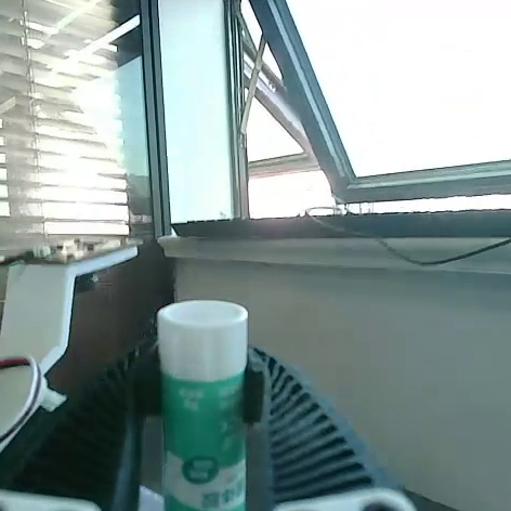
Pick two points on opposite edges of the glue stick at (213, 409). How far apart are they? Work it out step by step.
True size: about 1.9 cm
Edge pixels: (162, 409), (243, 409)
Size in pixels = 243 - 162 = 81 px
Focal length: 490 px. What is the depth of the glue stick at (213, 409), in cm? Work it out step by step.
Depth = focal length * true size / size in pixels = 490 * 1.9 / 81 = 11.5 cm
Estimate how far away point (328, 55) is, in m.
1.007
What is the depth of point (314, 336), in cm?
60.0
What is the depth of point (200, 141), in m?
0.881
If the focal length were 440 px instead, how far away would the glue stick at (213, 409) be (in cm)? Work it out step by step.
Depth = focal length * true size / size in pixels = 440 * 1.9 / 81 = 10.3 cm
